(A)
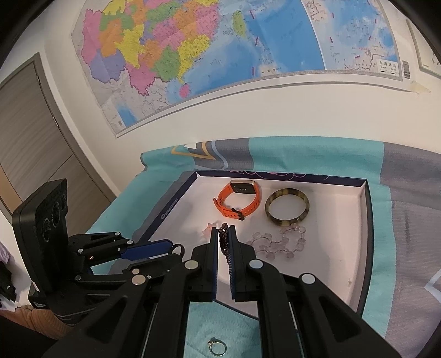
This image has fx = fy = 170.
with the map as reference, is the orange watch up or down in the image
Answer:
down
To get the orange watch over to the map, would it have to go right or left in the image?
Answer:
left
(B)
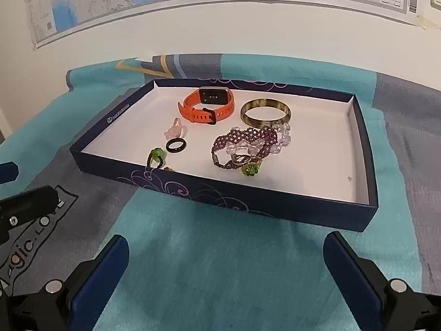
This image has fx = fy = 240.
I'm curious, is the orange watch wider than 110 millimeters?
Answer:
No
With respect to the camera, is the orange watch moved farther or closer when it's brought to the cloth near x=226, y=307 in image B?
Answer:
closer
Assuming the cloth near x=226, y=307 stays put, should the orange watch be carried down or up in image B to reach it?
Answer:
down
